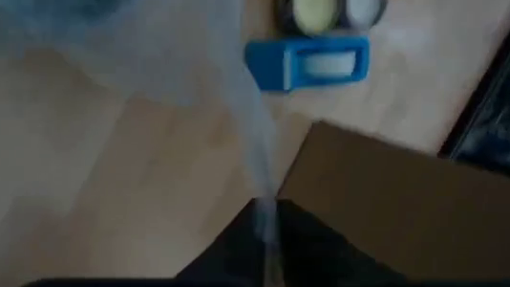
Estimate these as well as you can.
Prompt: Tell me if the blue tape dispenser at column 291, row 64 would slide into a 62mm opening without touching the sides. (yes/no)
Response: yes

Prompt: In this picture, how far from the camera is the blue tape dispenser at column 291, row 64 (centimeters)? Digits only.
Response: 26.9

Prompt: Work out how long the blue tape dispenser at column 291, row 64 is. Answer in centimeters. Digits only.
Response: 12.2

